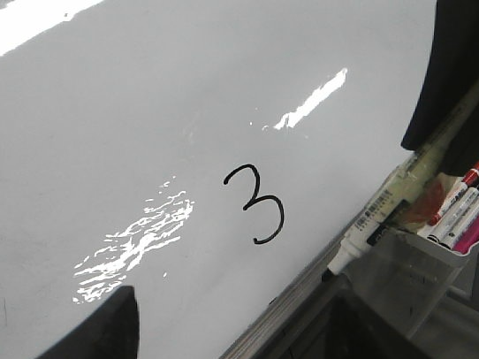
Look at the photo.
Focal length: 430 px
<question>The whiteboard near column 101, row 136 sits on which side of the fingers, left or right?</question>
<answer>left</answer>
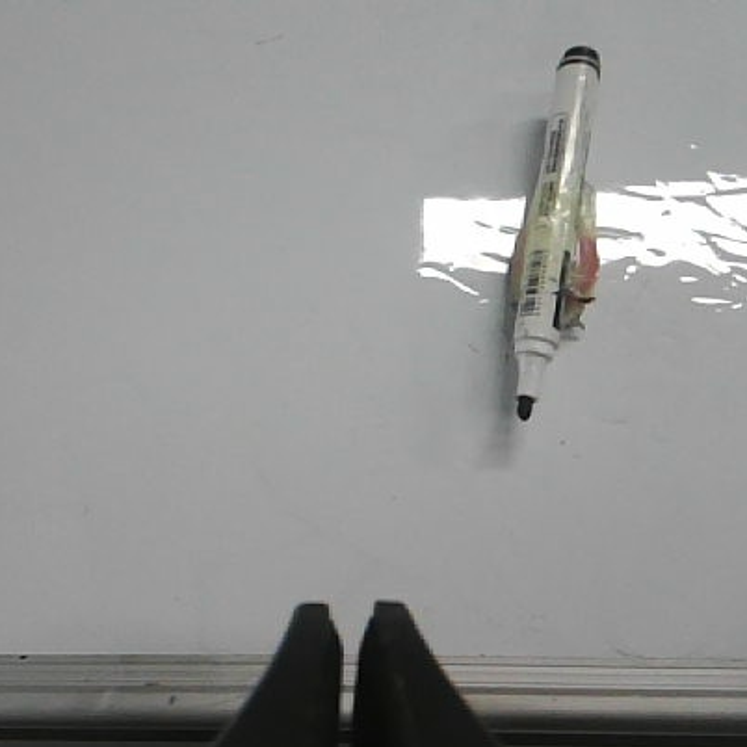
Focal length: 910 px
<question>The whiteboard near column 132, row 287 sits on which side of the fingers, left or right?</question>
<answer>left</answer>
